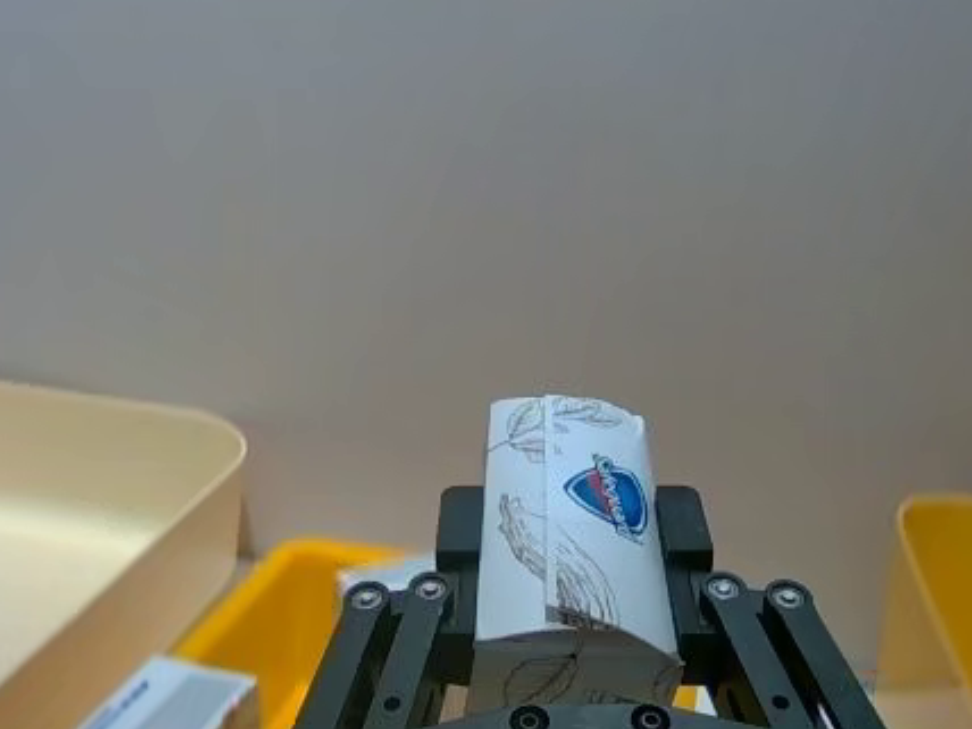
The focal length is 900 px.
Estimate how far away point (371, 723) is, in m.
0.128
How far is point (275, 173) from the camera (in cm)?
43.2
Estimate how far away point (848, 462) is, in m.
0.407
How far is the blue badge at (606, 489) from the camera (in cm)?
16.4
